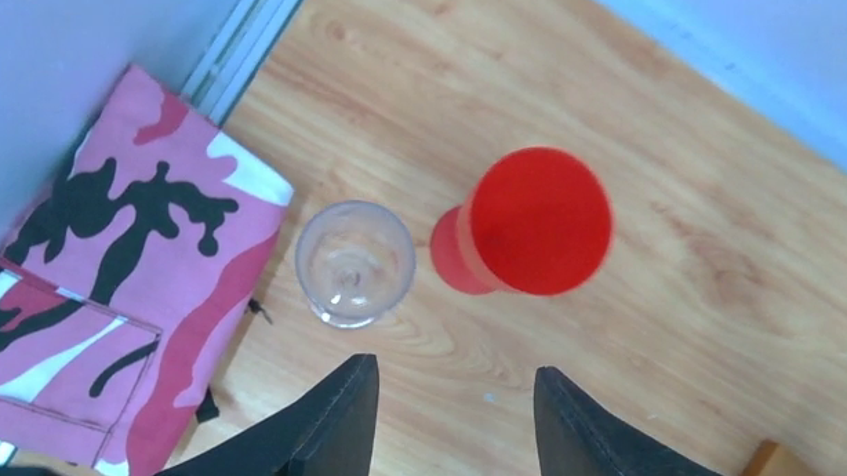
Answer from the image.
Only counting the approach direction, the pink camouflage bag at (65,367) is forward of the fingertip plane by 11.8 cm.
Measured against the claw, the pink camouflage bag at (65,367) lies left.
